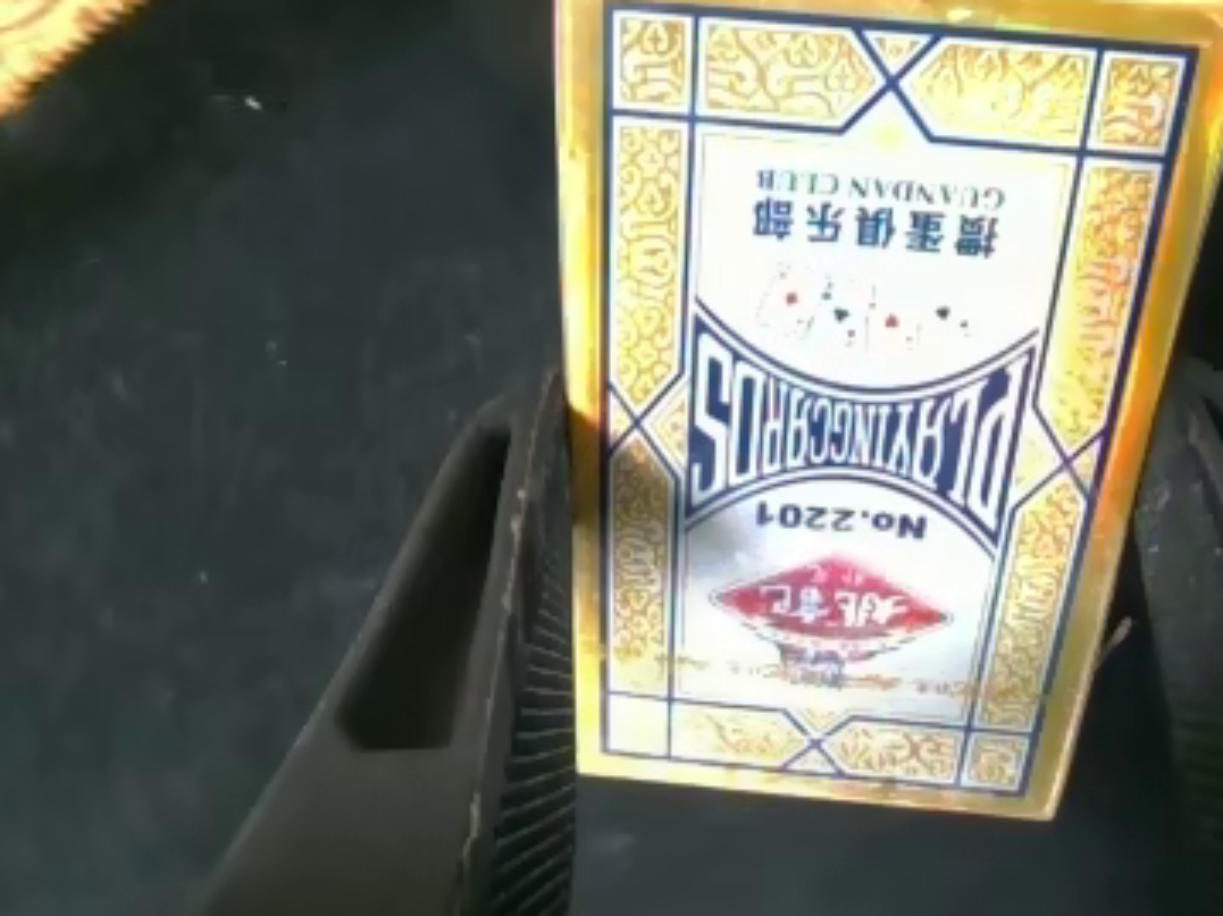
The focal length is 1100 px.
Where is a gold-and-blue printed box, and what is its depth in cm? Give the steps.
Pixel: (894, 144)
Edge pixels: (565, 348), (1156, 401)
Span in the image = √((1156 - 565)² + (401 - 348)²) = 593 px
Actual span ≈ 5.6 cm
Distance = focal length · actual span / span in the image = 1100 · 5.6 / 593 = 10.4 cm
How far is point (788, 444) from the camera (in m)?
0.11
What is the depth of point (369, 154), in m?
0.18
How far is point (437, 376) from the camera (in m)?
0.19
